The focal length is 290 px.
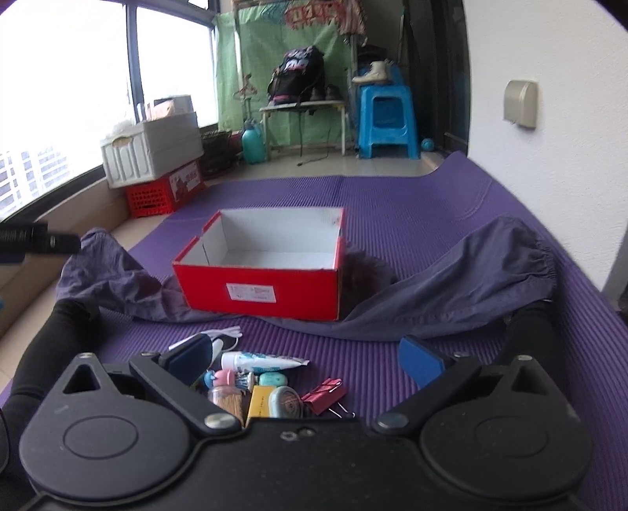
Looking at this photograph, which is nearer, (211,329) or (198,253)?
(211,329)

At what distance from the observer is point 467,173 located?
85.6 cm

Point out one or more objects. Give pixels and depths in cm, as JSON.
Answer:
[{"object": "ridged purple mat", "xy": [393, 212], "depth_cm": 86.8}, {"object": "red metal binder clip", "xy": [325, 395], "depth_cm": 34.4}, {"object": "open red cardboard box", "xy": [261, 271], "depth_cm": 43.8}, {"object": "squeezed tube", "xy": [261, 361], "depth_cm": 38.8}]

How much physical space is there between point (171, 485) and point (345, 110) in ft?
6.086

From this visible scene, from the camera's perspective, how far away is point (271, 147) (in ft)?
6.327

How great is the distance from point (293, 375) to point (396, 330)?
171 mm

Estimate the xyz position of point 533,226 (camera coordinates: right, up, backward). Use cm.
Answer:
(48.0, 8.9, -48.5)

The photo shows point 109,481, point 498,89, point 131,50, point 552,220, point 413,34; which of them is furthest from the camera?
point 413,34

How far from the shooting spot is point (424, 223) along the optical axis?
78.3 cm

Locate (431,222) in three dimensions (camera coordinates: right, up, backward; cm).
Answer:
(35.6, 13.3, -79.2)

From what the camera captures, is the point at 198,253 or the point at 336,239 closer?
the point at 198,253

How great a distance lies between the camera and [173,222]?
3.195 ft

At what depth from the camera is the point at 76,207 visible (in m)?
0.836

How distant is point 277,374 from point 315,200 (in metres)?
0.733

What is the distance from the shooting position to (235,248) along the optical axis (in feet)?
2.263

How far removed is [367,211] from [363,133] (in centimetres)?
90.4

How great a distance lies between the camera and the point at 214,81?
1835 millimetres

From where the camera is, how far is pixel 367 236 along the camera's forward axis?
0.742 m
